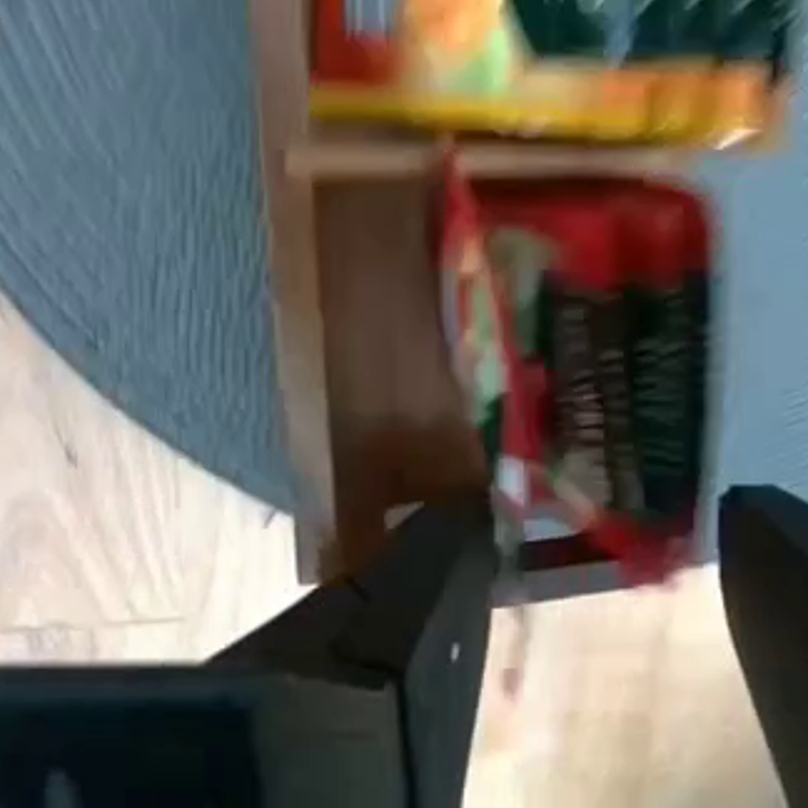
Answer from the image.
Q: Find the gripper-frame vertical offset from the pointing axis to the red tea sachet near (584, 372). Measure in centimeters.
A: up by 0.8
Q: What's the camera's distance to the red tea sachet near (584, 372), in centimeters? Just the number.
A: 13.4
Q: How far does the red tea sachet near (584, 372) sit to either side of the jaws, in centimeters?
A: left by 0.1
